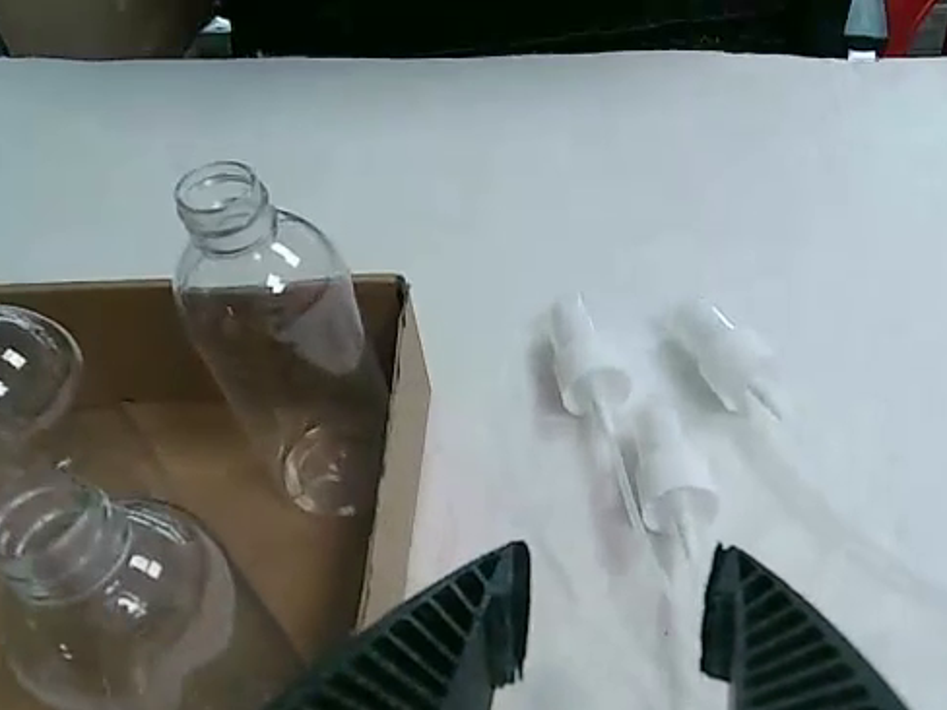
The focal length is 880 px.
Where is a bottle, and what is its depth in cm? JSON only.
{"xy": [268, 321], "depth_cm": 21.0}
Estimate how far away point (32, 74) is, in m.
0.47
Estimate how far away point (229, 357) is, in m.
0.22
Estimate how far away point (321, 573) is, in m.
0.27
